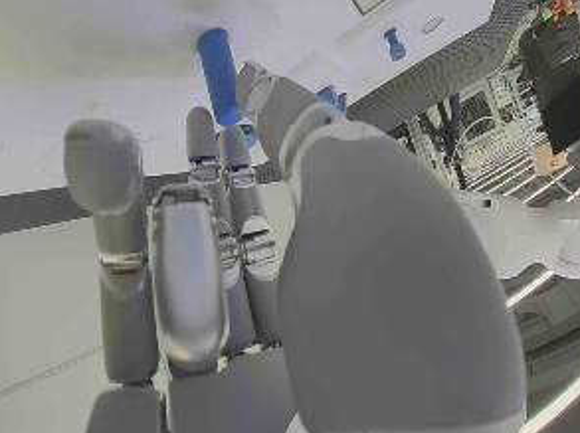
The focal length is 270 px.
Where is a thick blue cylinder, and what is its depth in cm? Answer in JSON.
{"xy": [214, 44], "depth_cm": 12.2}
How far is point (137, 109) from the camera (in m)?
0.159
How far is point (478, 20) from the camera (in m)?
0.244
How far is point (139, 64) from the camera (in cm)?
12.5
